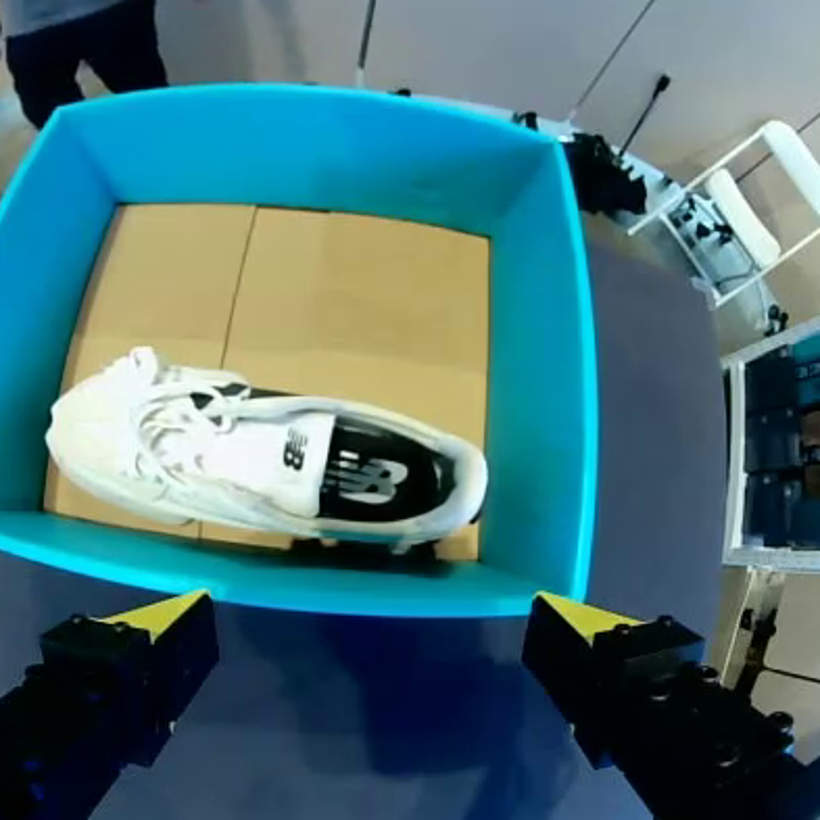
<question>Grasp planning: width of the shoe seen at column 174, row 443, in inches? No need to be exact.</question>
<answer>Approx. 3 inches</answer>
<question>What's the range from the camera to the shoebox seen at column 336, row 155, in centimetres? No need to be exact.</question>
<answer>Approx. 28 centimetres</answer>
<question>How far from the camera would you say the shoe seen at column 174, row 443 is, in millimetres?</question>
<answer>Approx. 224 millimetres</answer>
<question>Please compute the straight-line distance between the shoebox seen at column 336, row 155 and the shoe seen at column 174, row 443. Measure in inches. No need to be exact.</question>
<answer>Approx. 9 inches</answer>
